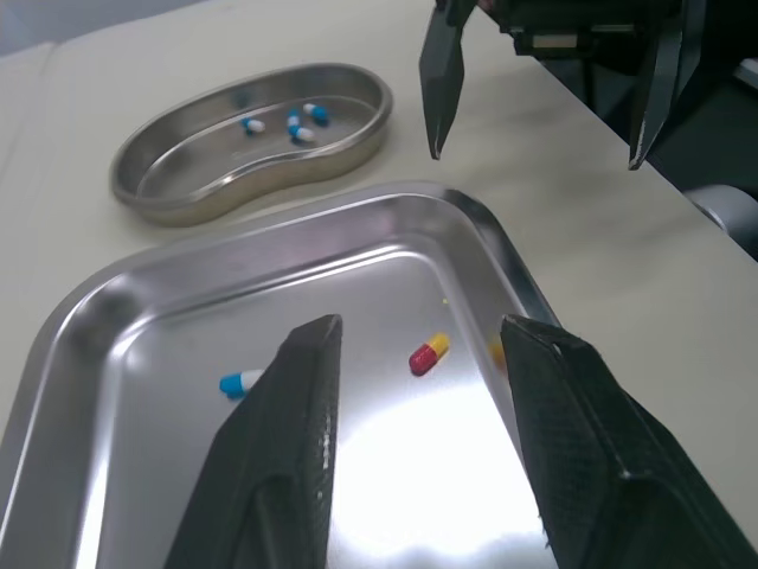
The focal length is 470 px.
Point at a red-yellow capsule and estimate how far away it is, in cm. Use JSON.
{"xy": [432, 350], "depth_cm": 18.9}
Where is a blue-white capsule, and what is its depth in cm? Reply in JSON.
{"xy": [235, 384], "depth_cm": 19.3}
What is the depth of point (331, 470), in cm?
7.4
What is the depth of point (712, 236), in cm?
20.4
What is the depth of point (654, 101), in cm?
15.8
